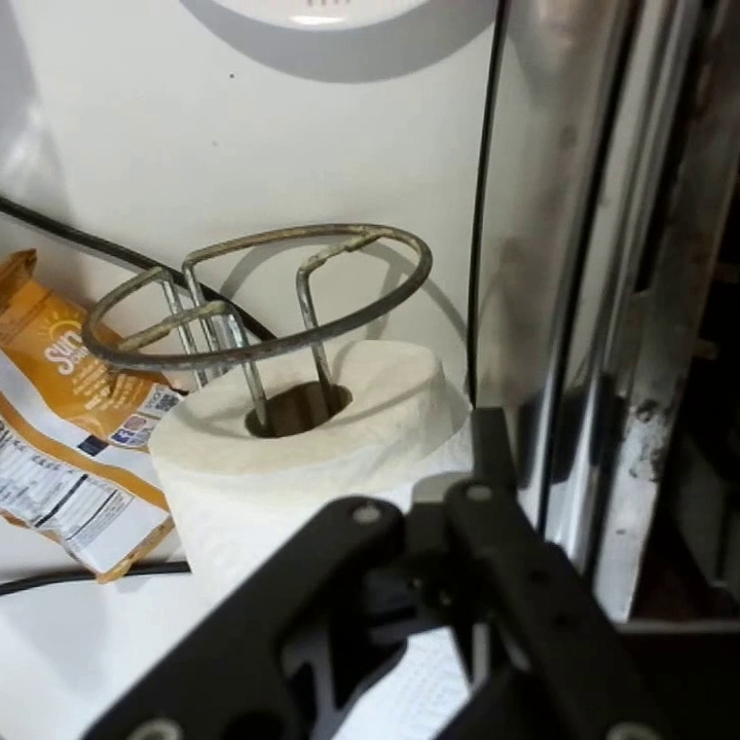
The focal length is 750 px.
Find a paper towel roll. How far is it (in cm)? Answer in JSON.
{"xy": [248, 484], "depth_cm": 26.4}
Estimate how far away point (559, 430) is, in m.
0.154
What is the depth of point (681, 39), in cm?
12.2
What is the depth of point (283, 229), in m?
0.327
